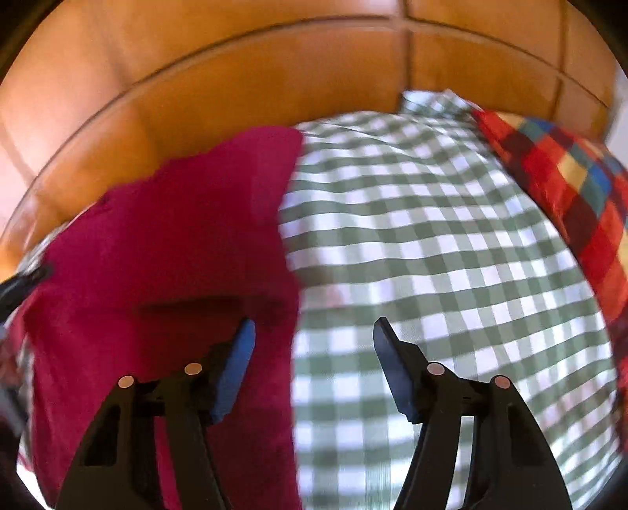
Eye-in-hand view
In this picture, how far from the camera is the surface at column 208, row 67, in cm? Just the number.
22.1
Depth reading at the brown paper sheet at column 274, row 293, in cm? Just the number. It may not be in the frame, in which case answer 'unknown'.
unknown
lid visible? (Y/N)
N.
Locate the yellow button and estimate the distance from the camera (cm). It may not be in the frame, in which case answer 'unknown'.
unknown
